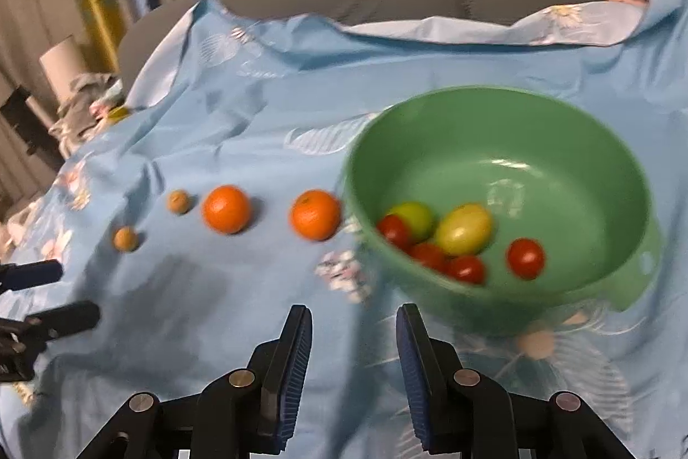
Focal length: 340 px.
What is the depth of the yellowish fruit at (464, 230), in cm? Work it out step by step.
Real size ≈ 3.4 cm
Edges: (448, 213), (482, 248)
Size in the image = sqrt((482 - 448)^2 + (248 - 213)^2) = 49 px
Depth = focal length * real size / size in the image = 340 * 3.4 / 49 = 23.6 cm
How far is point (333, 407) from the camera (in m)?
0.154
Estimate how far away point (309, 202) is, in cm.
26.5
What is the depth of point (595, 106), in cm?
36.6
